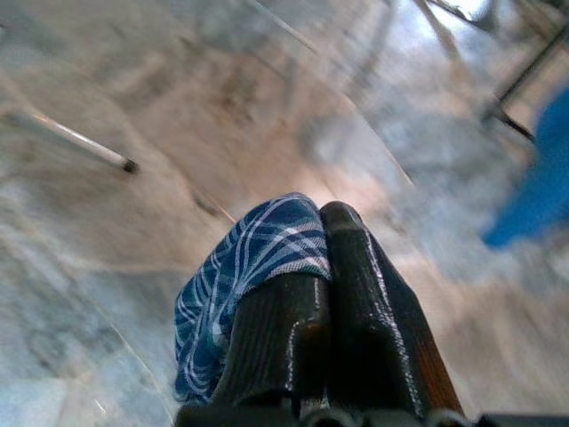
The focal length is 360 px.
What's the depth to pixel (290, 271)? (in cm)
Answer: Approx. 6.1 centimetres.
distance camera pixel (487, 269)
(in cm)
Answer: Approx. 83.8 centimetres.
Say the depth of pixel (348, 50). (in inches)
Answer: Approx. 42.6 inches.
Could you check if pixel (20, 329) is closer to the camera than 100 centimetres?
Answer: Yep.
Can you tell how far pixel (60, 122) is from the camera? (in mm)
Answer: Approx. 847 millimetres.
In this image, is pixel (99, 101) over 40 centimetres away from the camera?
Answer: Yep.
